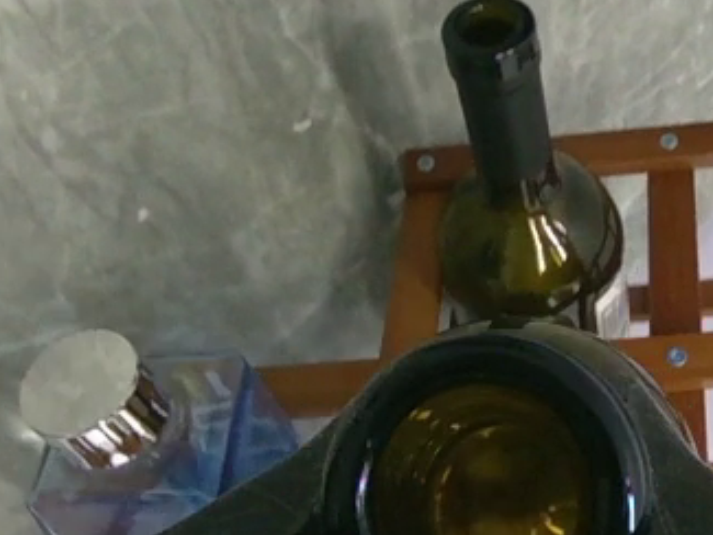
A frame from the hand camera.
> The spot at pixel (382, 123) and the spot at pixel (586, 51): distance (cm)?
12.7 cm
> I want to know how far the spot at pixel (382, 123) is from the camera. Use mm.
402 mm
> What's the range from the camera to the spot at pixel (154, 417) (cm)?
28.7 cm
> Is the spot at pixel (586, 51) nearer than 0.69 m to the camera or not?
yes
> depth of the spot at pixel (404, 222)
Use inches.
15.6 in
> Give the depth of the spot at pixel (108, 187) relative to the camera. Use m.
0.340 m
